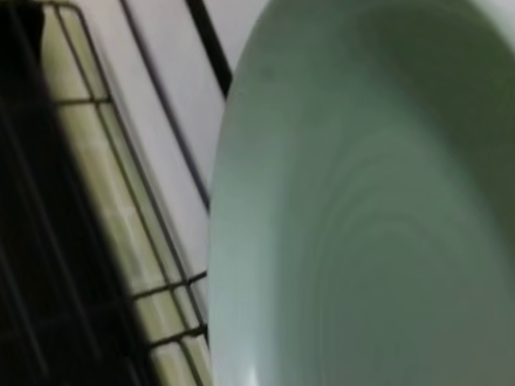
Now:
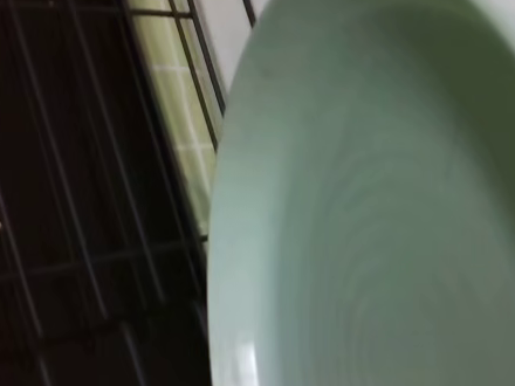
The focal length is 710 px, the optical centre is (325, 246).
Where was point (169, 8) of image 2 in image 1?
[88, 95]
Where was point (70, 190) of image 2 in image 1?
[9, 265]
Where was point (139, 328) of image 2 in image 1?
[79, 384]
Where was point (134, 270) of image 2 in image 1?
[71, 332]
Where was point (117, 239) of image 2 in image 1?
[54, 305]
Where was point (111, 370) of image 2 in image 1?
out of view
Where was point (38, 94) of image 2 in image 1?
out of view
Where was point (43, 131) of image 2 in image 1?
out of view
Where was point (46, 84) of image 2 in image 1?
out of view
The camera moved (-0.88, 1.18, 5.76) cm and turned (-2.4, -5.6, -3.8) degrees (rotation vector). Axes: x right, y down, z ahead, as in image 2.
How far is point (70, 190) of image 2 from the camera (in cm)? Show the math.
In image 1: (9, 265)
Lens distortion: small
Without the rotation = (9, 265) rotated by (2.4, 5.6, 3.8) degrees = (89, 217)
Disparity in y = 217 - 190 = 27 px
Pixels from centre = 217 - 246 = -29 px
Depth = (focal length * move down - pixels from centre * move ahead) / disparity = (710 * 1.18 - (-29) * 5.76) / 27 = (837.8 - (-167.04)) / 27 = 1004.84 / 27 = 37.2 cm
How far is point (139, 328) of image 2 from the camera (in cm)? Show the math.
In image 1: (79, 384)
Lens distortion: small
Without the rotation = (79, 384) rotated by (2.4, 5.6, 3.8) degrees = (148, 336)
Disparity in x = 148 - 139 = 9 px, too small to triangulate
Estimated depth ≈ 37.6 cm
